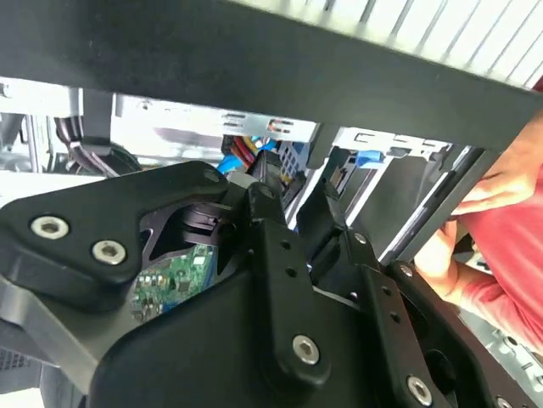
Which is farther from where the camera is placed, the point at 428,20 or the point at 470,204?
the point at 470,204

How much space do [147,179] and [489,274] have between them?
2.856 feet

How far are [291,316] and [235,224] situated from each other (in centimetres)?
5.6

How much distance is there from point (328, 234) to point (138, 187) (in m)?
0.076

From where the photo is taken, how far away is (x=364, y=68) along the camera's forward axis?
135 millimetres

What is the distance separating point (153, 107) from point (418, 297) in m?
0.113

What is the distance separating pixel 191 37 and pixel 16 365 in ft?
0.942

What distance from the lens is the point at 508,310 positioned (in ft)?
2.252

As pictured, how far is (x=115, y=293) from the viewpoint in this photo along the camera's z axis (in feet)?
0.222

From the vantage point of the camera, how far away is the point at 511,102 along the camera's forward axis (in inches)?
7.00

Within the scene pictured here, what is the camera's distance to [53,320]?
0.206 feet

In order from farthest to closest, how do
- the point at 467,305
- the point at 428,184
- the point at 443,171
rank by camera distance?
the point at 467,305
the point at 428,184
the point at 443,171

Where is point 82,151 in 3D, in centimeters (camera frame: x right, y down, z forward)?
(-9.1, -2.4, 16.2)

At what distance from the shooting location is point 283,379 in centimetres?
6.0

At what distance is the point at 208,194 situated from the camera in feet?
0.362

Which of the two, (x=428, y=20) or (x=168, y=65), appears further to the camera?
(x=428, y=20)

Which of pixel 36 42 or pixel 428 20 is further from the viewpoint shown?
pixel 428 20

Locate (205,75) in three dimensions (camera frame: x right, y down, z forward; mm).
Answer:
(-22, -44, 116)

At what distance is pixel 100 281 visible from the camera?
65 mm

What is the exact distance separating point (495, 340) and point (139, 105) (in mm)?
3030

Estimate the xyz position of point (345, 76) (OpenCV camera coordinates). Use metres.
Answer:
(0.030, -0.050, 0.135)

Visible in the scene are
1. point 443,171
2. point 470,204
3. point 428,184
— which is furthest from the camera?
point 470,204

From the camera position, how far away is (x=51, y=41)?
9.5 cm
